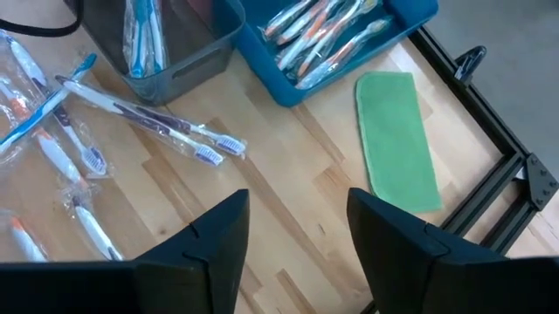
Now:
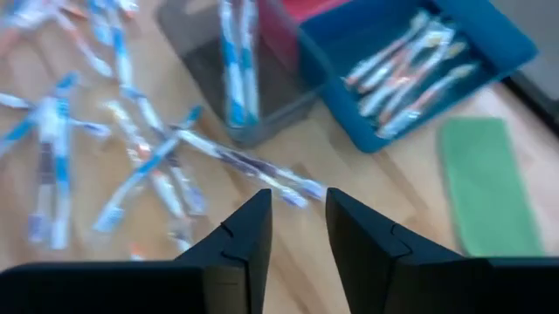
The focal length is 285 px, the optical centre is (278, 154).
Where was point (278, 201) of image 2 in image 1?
[192, 159]
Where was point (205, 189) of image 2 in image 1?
[107, 150]
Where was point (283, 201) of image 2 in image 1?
[198, 159]
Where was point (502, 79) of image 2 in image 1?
[410, 34]
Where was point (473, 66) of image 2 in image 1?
[386, 21]
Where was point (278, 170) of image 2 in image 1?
[192, 126]
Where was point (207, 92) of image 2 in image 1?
[103, 38]
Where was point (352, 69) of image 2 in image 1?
[271, 19]
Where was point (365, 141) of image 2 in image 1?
[284, 95]
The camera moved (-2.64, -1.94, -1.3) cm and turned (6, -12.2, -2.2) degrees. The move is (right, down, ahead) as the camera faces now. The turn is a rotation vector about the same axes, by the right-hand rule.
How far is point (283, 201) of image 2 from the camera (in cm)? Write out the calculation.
In image 1: (198, 159)
Lens distortion: small
Corrected for the turn = (198, 159) rotated by (-6, 12.2, 2.2) degrees = (260, 187)
Disparity in x = 260 - 283 = -23 px
Pixels from centre = 260 - 278 = -18 px
Depth = (focal length × move right - pixels from centre × move ahead) / disparity = (285 × (-2.64) - (-18) × (-1.3)) / (-23) = (-752.4 - 23.4) / (-23) = -775.8 / (-23) = 33.7 cm
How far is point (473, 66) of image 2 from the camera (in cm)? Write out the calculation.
In image 1: (386, 21)
Lens distortion: small
Corrected for the turn = (386, 21) rotated by (-6, 12.2, 2.2) degrees = (461, 49)
Disparity in y = 49 - 66 = -17 px
Pixels from centre = 49 - 154 = -105 px
Depth = (focal length × move down - pixels from centre × move ahead) / disparity = (285 × (-1.94) - (-105) × (-1.3)) / (-17) = (-552.9 - 136.5) / (-17) = -689.4 / (-17) = 40.6 cm
